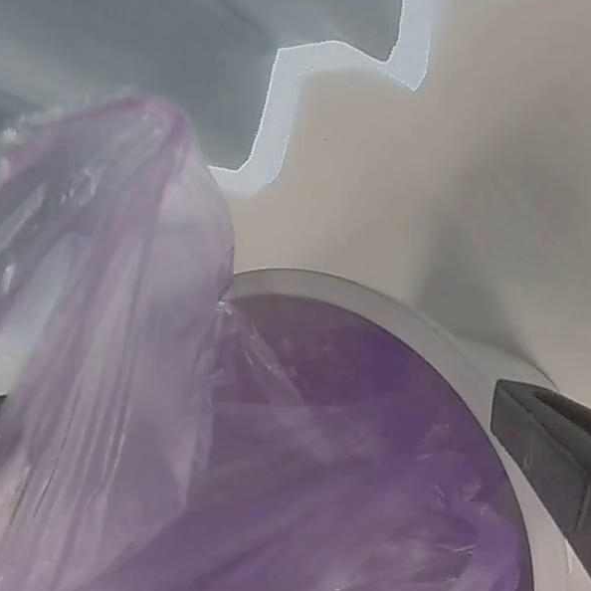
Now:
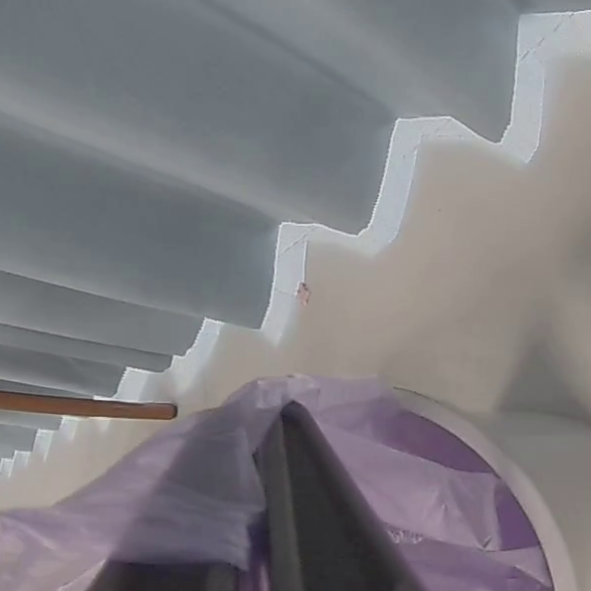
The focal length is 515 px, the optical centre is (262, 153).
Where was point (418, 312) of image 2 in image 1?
[304, 250]
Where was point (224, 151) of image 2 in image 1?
[89, 62]
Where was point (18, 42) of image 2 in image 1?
out of view
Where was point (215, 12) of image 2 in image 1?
out of view
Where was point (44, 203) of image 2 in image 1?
out of view
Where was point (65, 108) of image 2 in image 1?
out of view
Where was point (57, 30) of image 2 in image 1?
out of view
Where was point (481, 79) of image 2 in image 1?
out of view
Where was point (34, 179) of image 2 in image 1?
out of view
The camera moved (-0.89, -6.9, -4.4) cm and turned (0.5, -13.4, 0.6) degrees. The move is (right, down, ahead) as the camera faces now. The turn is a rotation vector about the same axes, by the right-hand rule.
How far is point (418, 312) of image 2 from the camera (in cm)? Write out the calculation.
In image 1: (304, 250)
Lens distortion: too large to triangulate
Depth by eye ≈ 50.4 cm
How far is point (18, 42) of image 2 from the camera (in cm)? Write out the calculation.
In image 1: out of view, so can't triangulate
Depth by eye ≈ 36.7 cm
